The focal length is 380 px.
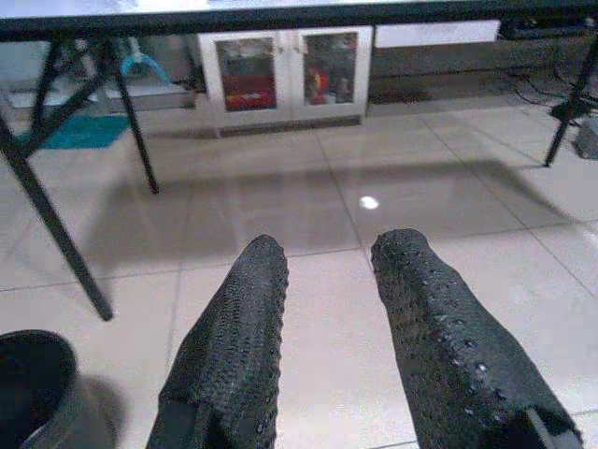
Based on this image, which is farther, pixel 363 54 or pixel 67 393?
pixel 363 54

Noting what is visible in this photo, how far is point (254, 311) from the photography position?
66mm

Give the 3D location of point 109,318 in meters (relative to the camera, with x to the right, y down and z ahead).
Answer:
(-0.502, 0.255, 0.991)

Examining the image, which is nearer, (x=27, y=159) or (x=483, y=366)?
(x=483, y=366)

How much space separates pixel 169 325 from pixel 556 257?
109.6cm

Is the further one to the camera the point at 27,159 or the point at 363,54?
the point at 363,54

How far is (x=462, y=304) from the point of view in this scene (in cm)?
6.3

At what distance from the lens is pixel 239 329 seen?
0.061 meters

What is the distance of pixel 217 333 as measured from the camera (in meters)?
0.061

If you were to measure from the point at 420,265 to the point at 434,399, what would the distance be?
25mm

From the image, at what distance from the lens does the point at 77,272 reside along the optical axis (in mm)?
887

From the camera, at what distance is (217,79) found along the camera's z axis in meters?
1.584

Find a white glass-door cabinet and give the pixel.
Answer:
(284,79)

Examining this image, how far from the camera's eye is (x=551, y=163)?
144.6 centimetres

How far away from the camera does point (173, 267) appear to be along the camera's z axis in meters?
1.130

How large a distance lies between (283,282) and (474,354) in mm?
43

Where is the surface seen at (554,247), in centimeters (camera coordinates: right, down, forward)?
(75.3, 7.9, 112.9)
